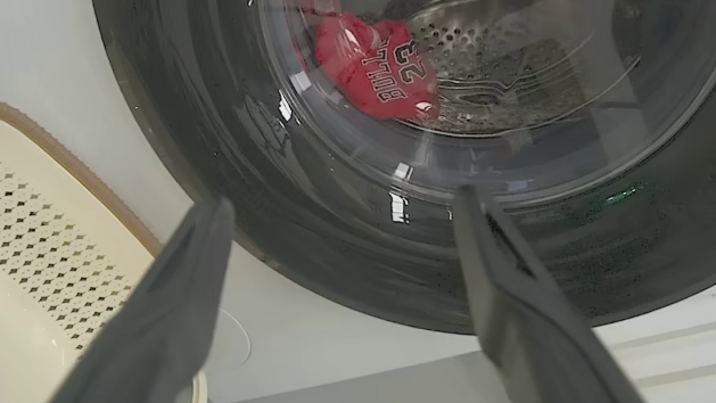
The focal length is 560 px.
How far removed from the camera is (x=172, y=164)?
1.251 feet

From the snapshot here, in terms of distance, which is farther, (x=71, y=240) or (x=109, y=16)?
(x=71, y=240)

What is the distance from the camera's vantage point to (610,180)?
36.5cm

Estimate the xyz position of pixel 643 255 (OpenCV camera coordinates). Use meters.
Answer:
(0.187, 0.035, 0.372)

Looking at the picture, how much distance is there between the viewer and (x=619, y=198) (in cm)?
36.4

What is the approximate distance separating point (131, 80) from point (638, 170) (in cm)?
32.9

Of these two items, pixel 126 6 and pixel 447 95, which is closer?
pixel 126 6

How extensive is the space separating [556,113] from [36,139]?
374 millimetres

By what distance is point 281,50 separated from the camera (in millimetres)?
370

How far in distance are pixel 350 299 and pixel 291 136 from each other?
12.7 centimetres

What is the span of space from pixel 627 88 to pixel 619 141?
1.45 inches

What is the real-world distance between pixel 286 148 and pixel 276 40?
74 mm

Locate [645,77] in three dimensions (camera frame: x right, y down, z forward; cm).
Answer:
(19.1, -8.1, 35.7)

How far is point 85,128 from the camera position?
1.370 feet

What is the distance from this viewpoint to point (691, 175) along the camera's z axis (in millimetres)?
345

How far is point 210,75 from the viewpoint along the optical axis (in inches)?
13.27

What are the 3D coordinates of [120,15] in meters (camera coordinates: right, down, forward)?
(-0.142, -0.110, 0.316)

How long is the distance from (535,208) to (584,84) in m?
0.095

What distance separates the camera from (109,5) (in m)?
0.314

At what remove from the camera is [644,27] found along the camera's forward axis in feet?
1.125
